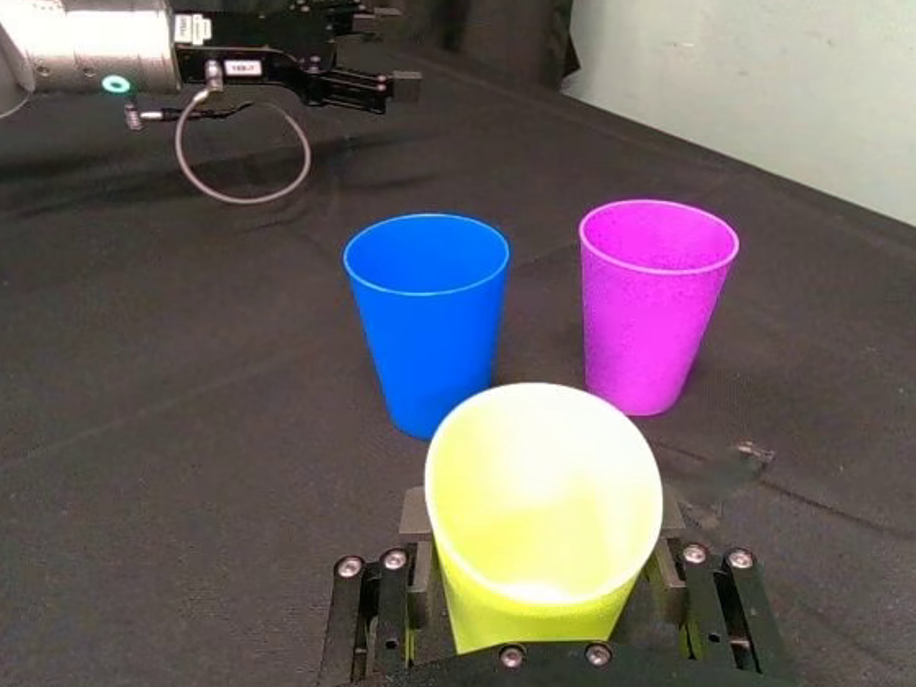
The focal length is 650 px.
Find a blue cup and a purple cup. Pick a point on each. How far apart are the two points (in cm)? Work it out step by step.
Blue cup: at (427, 321), depth: about 23.0 cm
Purple cup: at (655, 305), depth: about 24.7 cm
Gap across the image: about 8.5 cm
Depth gap = 24.7 - 23.0 = 1.7 cm
Total distance = sqrt(gap across the image^2 + depth gap^2) = sqrt(8.5^2 + 1.7^2) = 8.7 cm
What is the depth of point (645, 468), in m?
0.16
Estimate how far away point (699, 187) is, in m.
0.50
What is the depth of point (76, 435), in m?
0.28
